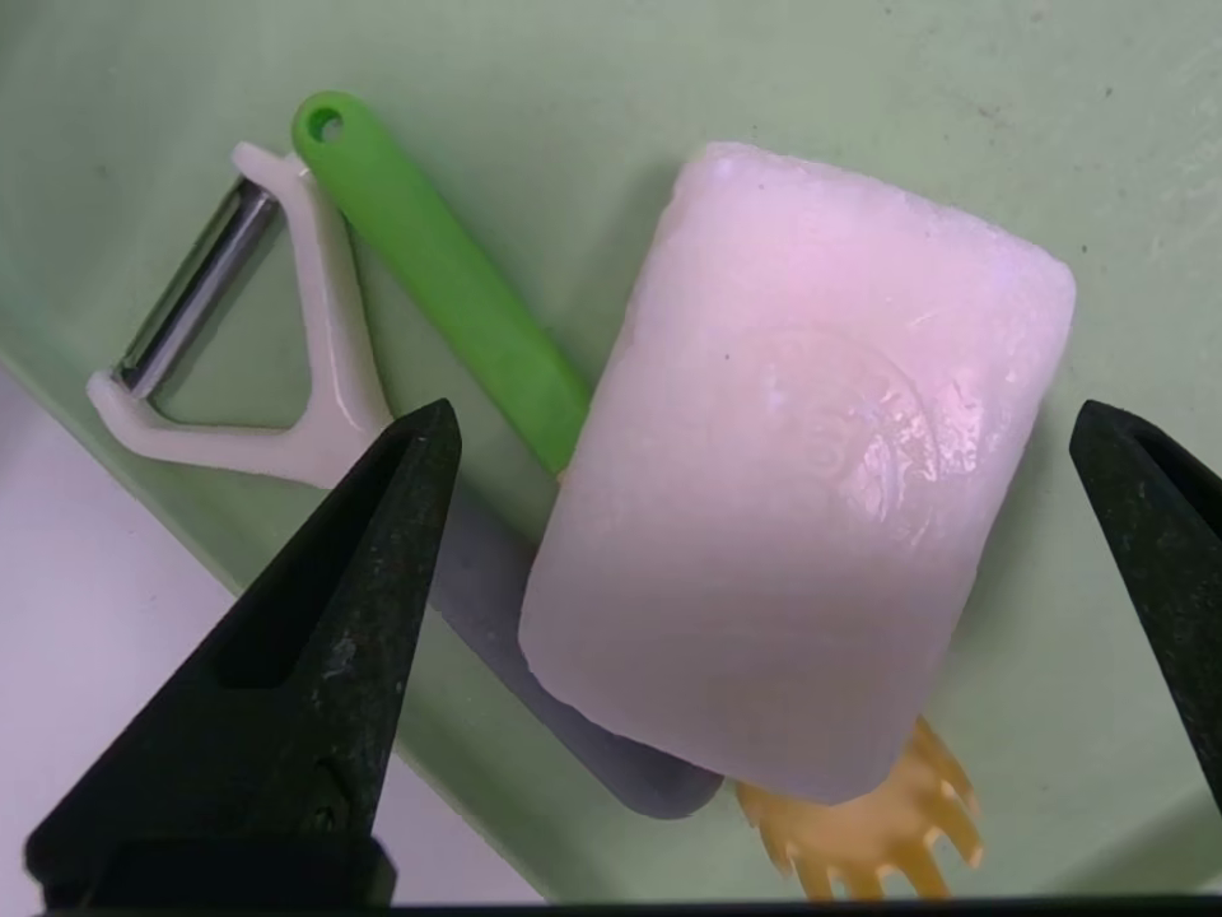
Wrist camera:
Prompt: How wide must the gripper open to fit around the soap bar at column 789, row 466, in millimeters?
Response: About 56 mm.

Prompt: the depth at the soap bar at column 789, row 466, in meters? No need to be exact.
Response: The soap bar at column 789, row 466 sits about 0.11 m away.

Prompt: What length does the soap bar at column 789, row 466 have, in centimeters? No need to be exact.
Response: Roughly 8 cm at its longest.

